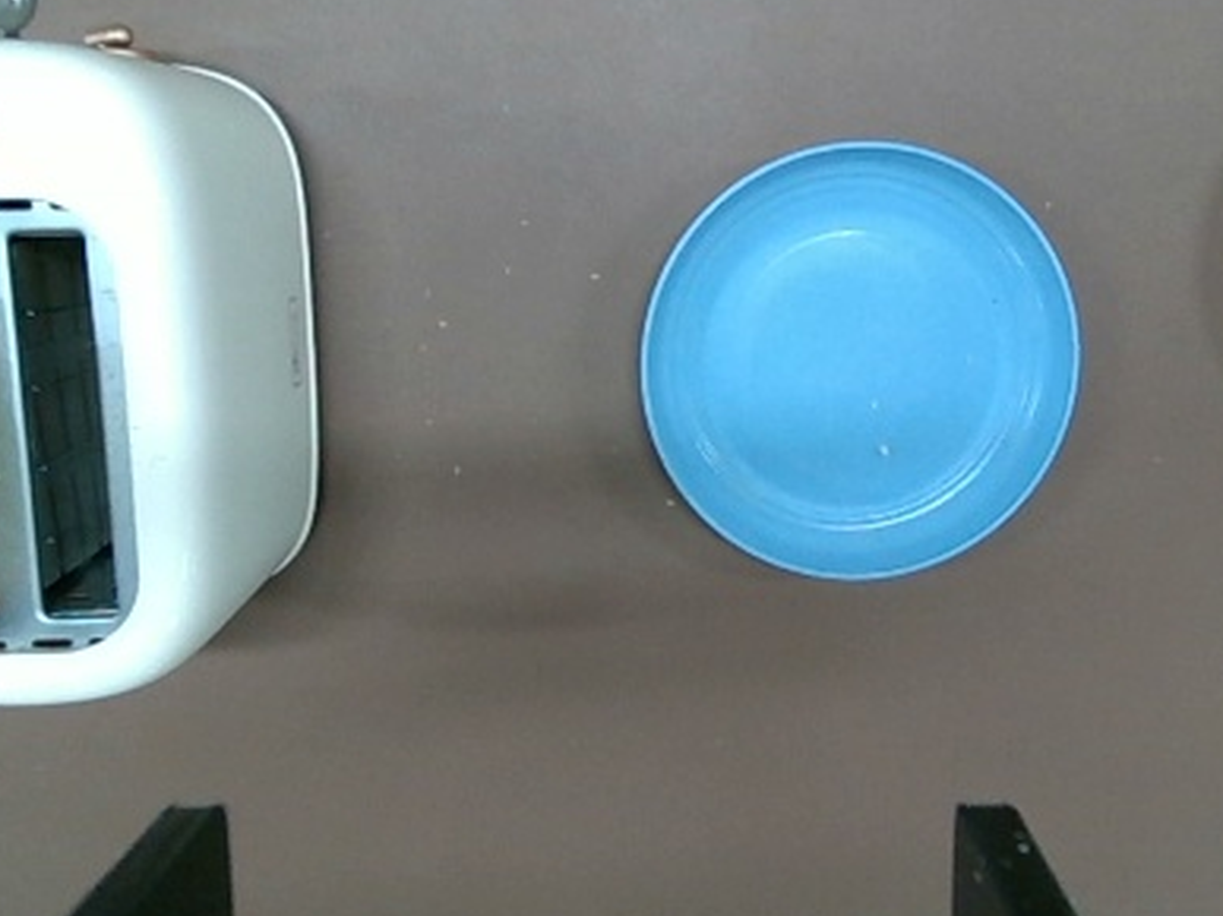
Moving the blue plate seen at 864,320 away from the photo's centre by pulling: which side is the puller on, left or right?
right
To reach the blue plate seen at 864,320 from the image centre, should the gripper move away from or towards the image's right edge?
towards
